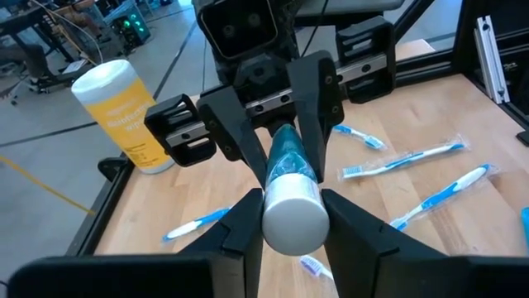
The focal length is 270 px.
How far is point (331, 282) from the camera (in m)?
0.326
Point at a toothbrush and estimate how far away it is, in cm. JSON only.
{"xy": [465, 181], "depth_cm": 36.0}
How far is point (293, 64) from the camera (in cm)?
16.6
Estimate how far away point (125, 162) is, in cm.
58.9
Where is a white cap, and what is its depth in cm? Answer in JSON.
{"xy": [294, 214], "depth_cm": 8.4}
